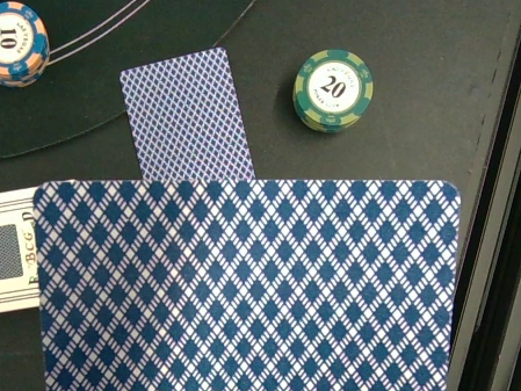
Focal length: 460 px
Q1. A horizontal scan of the image sees the blue-backed playing card at (181, 99) before the green chip at (333, 86). At which edge, right or left, does the scan finish?
A1. right

Q2. From the camera's view, which side of the green chip at (333, 86) should I push, left or right, to slide it toward the blue-backed playing card at (181, 99)?
A2. right

